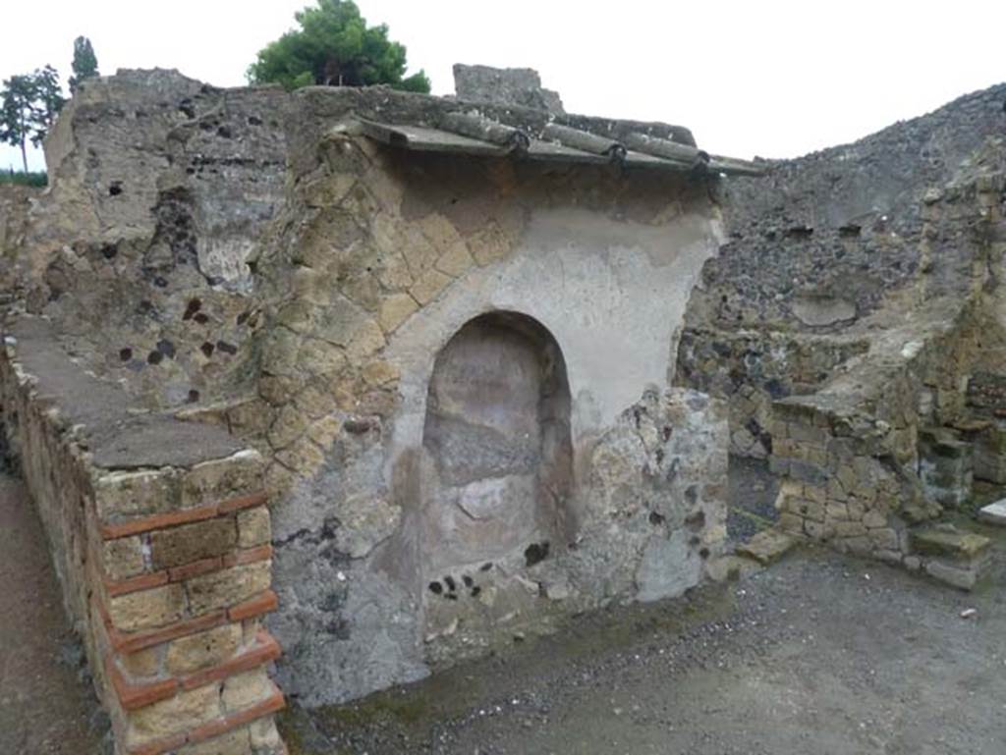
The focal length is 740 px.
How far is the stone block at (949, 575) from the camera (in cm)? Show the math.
Edge pixels: (925, 570), (978, 579)
Physical size ≈ 38.9 cm
Apparent size = sqrt((978 - 925)^2 + (579 - 570)^2) = 54 px
Depth = focal length * physical size / apparent size = 740 * 38.9 / 54 = 533.1 cm
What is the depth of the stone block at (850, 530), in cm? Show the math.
Edge pixels: (837, 529), (867, 529)
Physical size ≈ 24.6 cm
Apparent size = 867 - 837 = 30 px
Depth = focal length * physical size / apparent size = 740 * 24.6 / 30 = 606.8 cm
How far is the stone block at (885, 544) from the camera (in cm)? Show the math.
Edge pixels: (890, 527), (890, 562)
Physical size ≈ 27.6 cm
Apparent size = 562 - 527 = 35 px
Depth = focal length * physical size / apparent size = 740 * 27.6 / 35 = 583.5 cm
